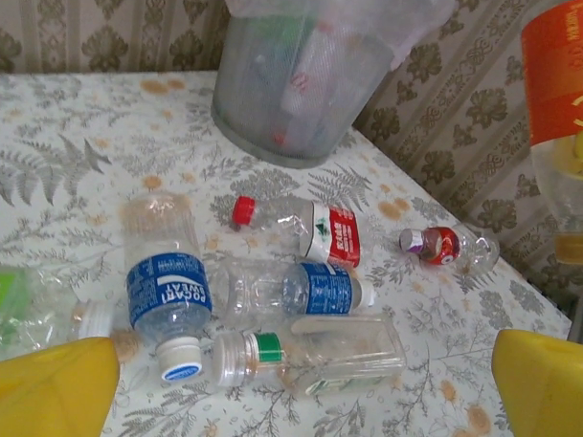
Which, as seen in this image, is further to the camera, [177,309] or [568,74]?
[177,309]

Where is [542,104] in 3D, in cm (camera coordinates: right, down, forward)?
(14.8, -6.7, 21.7)

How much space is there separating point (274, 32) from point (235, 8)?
61mm

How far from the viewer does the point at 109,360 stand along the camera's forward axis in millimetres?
93

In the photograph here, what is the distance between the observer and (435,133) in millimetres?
710

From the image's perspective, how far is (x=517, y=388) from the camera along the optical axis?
3.27 inches

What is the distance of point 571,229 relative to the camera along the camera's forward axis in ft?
0.714

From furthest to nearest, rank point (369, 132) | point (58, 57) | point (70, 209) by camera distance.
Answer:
point (369, 132) > point (58, 57) > point (70, 209)

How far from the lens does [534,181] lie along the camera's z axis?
62.4cm

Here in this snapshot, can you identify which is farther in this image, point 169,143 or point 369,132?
point 369,132

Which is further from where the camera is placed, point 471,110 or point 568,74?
point 471,110

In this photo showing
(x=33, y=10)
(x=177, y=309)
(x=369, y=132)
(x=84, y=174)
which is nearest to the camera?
(x=177, y=309)

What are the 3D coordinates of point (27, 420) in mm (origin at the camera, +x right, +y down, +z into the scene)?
(-48, 36, 67)

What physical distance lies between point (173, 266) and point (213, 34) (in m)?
0.520

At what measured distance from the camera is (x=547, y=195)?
22.5cm

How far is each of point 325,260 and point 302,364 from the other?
147 millimetres

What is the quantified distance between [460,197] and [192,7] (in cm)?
58.5

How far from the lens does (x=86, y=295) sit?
1.041 feet

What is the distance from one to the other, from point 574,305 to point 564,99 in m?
0.569

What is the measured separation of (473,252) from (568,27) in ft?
1.177

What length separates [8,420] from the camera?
0.208 ft

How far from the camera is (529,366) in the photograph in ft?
0.257

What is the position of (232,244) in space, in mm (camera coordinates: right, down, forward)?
(-66, 29, 418)
